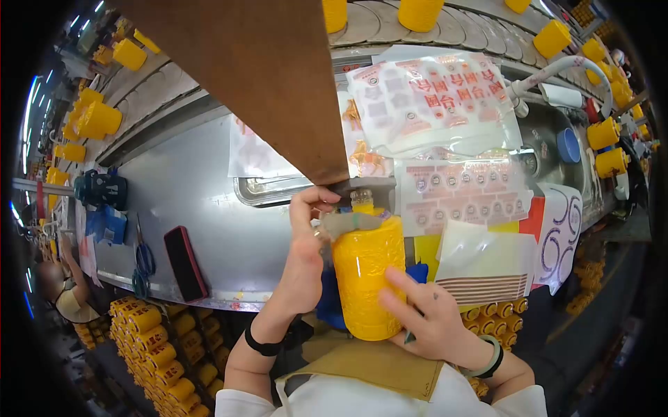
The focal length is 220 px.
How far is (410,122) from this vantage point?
1.125 feet

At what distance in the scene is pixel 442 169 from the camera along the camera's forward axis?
346mm

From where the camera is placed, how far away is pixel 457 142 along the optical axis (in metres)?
0.346

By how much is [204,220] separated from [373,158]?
358 mm

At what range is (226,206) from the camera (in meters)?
0.376

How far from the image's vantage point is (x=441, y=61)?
339mm

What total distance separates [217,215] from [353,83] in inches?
14.74

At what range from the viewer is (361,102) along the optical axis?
364 mm

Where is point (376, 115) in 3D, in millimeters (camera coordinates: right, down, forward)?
(63, -152, 355)

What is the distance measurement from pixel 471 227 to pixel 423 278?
121 mm

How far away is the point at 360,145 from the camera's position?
36.1cm

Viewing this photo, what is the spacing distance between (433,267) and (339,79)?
39.2 cm

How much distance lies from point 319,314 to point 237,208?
24.6cm

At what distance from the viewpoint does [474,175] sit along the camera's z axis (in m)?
0.340

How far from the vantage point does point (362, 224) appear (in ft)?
0.703

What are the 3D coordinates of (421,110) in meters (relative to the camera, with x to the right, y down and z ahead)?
(0.146, -0.165, 0.343)

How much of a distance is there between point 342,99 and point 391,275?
31.5cm

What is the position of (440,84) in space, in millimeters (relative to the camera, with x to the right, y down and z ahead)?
(199, -235, 347)

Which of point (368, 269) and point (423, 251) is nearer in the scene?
point (368, 269)

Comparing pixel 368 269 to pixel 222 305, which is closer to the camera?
pixel 368 269
